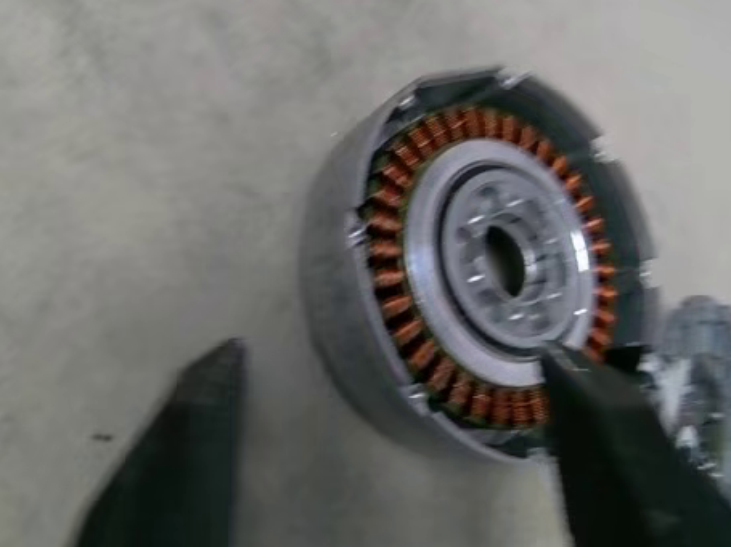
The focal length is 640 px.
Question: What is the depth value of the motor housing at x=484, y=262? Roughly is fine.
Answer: 13 centimetres or so.

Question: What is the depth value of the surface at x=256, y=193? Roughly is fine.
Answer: 12 centimetres or so.

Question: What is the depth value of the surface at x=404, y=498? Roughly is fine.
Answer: 13 centimetres or so.

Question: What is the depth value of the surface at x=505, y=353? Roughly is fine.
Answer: 13 centimetres or so.

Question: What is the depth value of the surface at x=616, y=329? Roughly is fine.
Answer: 16 centimetres or so.

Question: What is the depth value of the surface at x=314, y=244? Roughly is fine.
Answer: 12 centimetres or so.

